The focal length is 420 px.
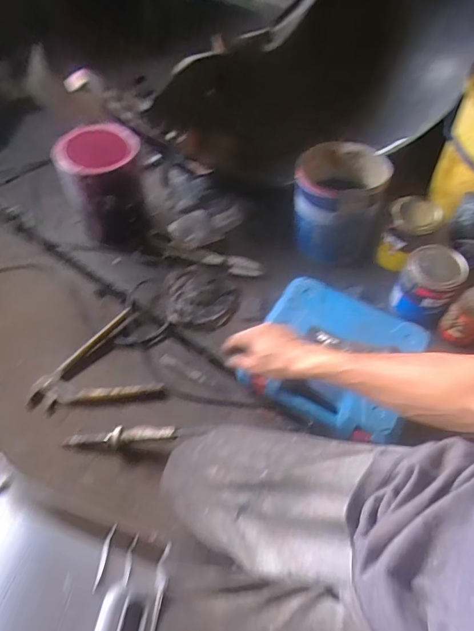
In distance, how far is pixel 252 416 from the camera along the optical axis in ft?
2.456

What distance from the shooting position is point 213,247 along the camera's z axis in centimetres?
91.2

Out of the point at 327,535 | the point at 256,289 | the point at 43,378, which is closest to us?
the point at 327,535

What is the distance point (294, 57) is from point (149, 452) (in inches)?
33.71

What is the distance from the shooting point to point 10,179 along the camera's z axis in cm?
103.4

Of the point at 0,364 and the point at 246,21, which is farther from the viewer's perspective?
the point at 246,21

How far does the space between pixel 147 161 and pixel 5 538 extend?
31.37 inches

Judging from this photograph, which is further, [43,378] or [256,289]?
[256,289]

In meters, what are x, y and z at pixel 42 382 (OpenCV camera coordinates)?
(-0.354, 0.122, 0.765)

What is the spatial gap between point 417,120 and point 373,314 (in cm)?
59.0

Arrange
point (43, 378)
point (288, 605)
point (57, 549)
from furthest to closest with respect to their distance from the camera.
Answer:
point (43, 378)
point (288, 605)
point (57, 549)

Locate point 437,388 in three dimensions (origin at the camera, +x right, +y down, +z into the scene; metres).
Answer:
(0.209, 0.076, 0.440)

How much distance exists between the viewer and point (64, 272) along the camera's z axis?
905 millimetres

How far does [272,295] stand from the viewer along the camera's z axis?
2.867ft

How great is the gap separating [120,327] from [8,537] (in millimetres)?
553

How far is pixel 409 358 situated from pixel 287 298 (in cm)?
32.3

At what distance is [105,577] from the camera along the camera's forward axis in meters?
0.295

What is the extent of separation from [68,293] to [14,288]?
114 mm

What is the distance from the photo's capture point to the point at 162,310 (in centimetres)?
83.8

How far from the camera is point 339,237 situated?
846mm

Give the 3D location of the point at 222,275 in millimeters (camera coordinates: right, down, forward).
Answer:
(-30, -82, 874)

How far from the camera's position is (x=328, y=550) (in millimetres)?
431

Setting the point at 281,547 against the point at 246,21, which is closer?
the point at 281,547
